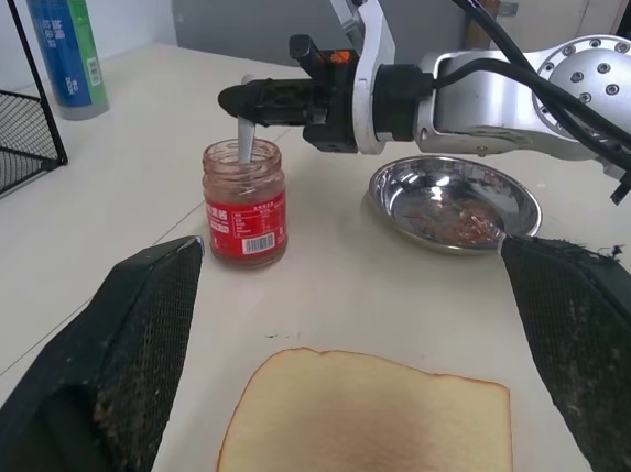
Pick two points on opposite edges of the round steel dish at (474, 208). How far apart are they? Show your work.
Real span ≈ 13.5 cm
Edge pixels: (369, 191), (541, 220)
Span in the image = sqrt((541 - 369)^2 + (220 - 191)^2) = 174 px
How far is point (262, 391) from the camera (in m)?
0.221
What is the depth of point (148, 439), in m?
0.069
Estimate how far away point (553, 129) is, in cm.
22.0
